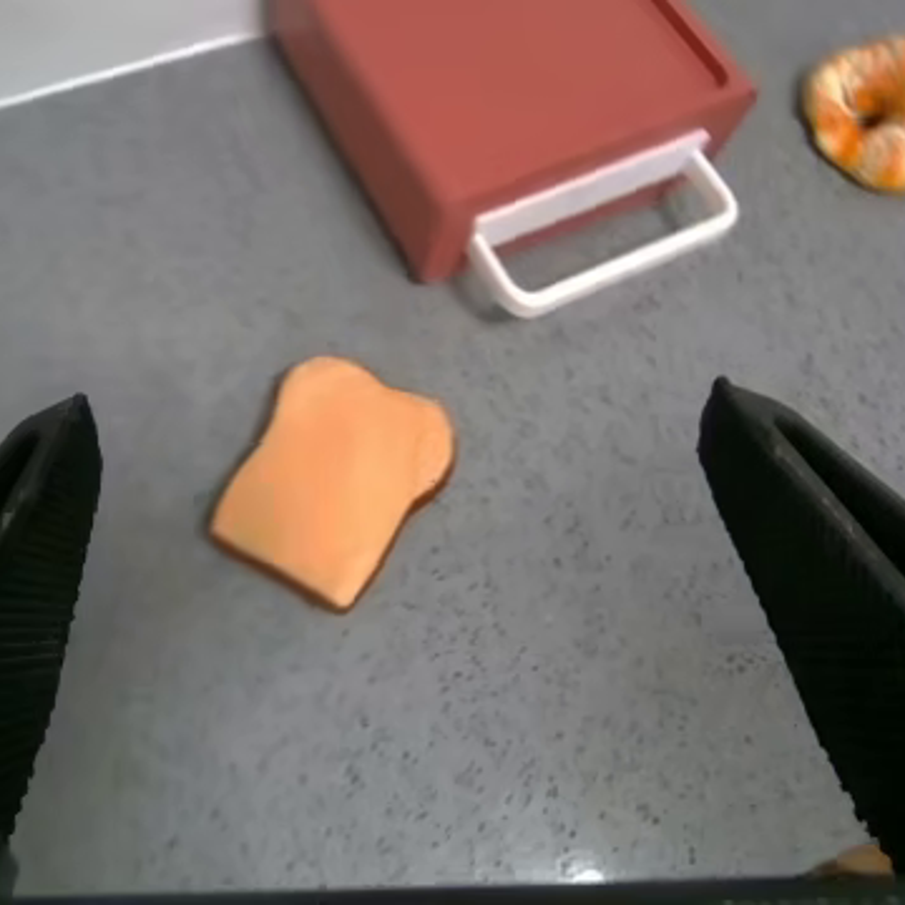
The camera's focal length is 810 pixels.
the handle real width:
6 cm
